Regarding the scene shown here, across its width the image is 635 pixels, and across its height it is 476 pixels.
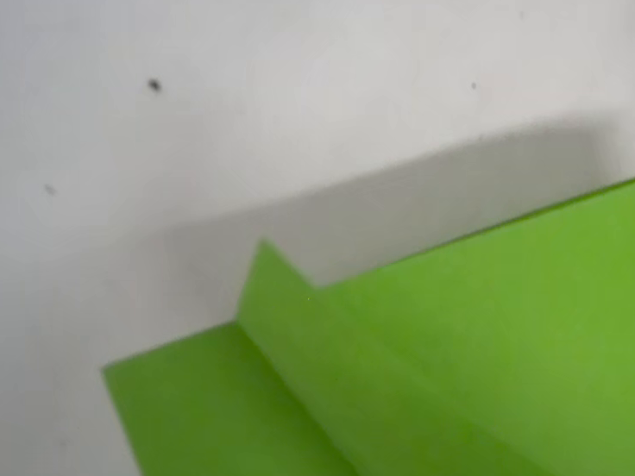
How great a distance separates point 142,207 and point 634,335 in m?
0.080

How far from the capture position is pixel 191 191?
84 mm

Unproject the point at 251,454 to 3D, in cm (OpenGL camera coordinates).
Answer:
(-0.9, -2.9, -8.3)

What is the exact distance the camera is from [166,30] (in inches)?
3.30

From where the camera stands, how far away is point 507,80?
95 millimetres

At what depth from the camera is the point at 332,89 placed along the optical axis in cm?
8.9

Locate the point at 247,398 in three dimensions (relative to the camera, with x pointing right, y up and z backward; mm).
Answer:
(-9, -21, -82)

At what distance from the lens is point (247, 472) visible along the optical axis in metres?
0.082

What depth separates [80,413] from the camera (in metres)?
0.080

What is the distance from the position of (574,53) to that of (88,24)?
7.4 cm

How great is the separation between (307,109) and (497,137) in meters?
0.031

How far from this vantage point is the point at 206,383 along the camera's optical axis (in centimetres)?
8.2

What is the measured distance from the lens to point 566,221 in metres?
0.091

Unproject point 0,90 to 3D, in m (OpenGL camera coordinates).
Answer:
(-0.036, 0.015, -0.079)

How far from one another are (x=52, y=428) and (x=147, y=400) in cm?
1.1

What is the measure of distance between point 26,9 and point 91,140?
0.050 feet

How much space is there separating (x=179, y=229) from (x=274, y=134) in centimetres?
1.8

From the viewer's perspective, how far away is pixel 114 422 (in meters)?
0.081
